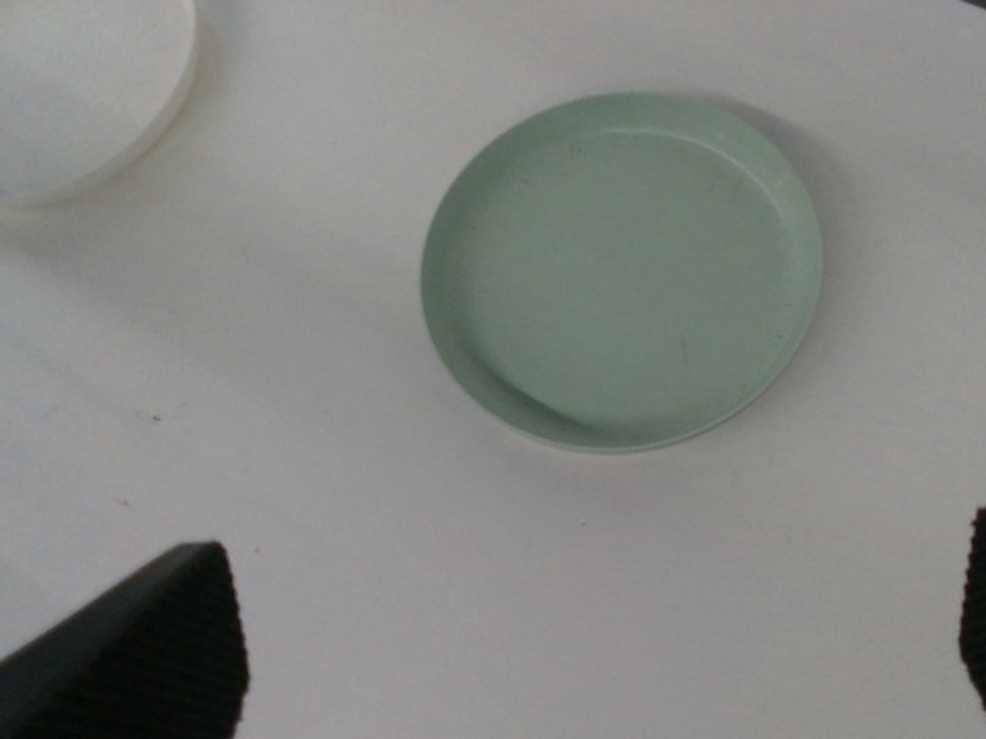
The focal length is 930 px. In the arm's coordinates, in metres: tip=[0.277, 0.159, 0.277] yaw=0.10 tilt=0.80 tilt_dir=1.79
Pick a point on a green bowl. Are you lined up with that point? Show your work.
Green bowl: at (623, 267)
Going straight down, the gripper lands: below the picture
Offset right in the picture ≈ -0.012 m
Offset up in the picture ≈ 0.211 m
Picture right, in the arm's axes = (cos(yaw), sin(yaw)) = (cos(0.10), sin(0.10)) = (0.995, 0.100)
Picture up, in the arm's axes = (-sin(yaw), cos(yaw)) = (-0.100, 0.995)
Move = offset right × picture right + offset up × picture up = -0.012 × (0.995, 0.100) + 0.211 × (-0.100, 0.995) = (-0.033, 0.209) m
Target = tip + move = (0.277, 0.159) + (-0.033, 0.209) = (0.244, 0.368) m
Distance to move = √((-0.033)² + 0.209²) = 0.212 m
Lined up (within 0.02 m)? 0.212 ≥ 0.02, so no
